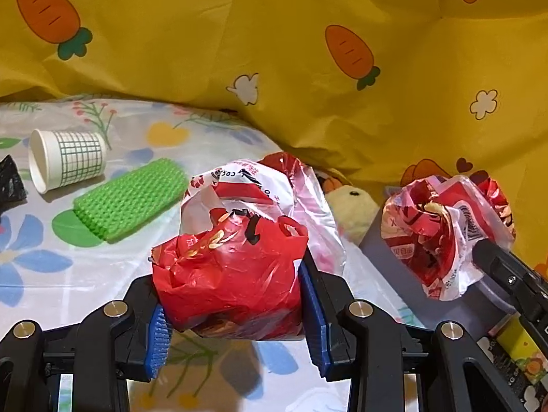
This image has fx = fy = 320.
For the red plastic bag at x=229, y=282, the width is 0.044 m.
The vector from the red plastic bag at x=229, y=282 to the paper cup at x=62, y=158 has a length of 0.267 m.
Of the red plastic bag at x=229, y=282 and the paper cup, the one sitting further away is the paper cup.
